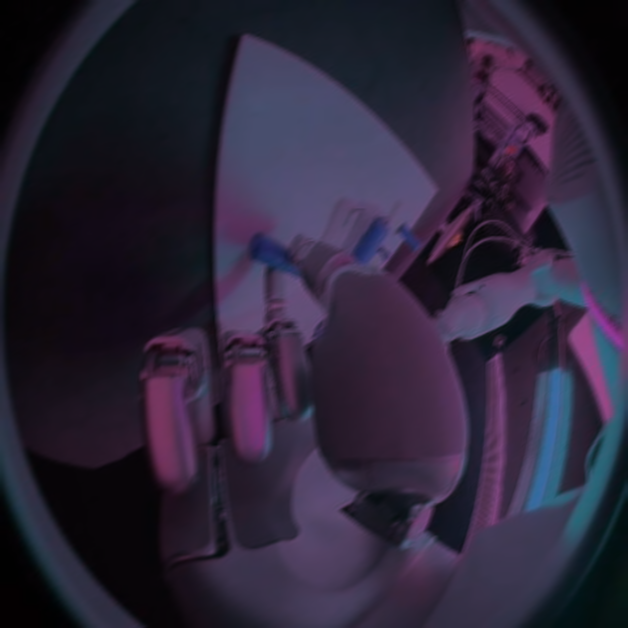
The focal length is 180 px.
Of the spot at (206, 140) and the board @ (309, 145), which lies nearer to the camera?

The spot at (206, 140) sits closer.

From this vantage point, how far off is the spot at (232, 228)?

It's about 4.1 inches away.

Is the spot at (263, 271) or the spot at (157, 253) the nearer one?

The spot at (157, 253) is in front.

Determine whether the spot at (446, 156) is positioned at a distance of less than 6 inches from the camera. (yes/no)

No

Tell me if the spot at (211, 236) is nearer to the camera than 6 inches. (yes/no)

Yes

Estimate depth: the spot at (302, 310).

Roughly 10.7 inches from the viewpoint.

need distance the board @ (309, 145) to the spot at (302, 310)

I get 7.8 inches.

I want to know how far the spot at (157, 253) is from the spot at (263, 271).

Approximately 3.5 inches.

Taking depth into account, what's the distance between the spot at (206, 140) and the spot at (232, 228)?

Just about 1.9 inches.

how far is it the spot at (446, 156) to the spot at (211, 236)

It comes to 14.3 inches.

